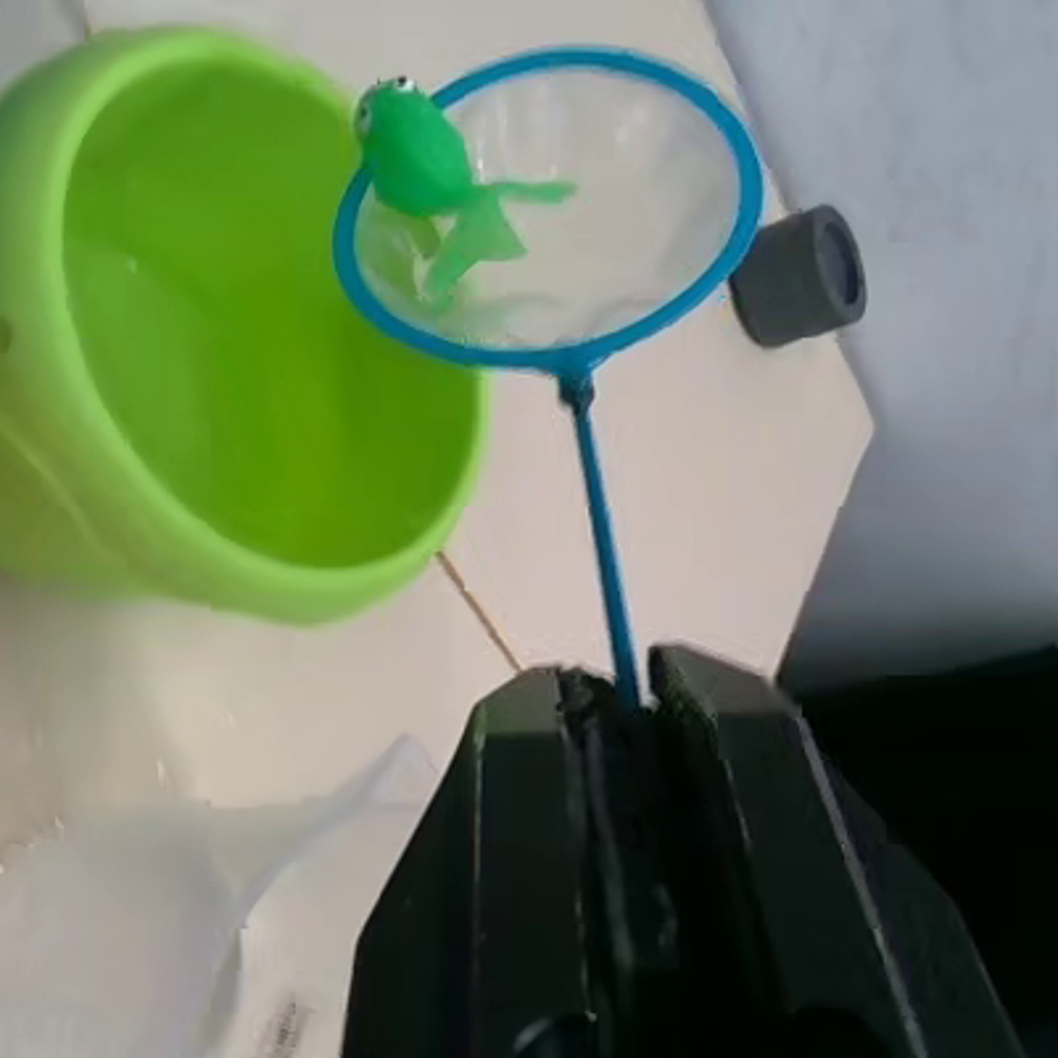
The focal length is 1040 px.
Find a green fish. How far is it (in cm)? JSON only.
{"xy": [418, 156], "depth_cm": 17.9}
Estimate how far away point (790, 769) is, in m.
0.07
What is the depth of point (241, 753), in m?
0.27
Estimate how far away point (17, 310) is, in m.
0.16
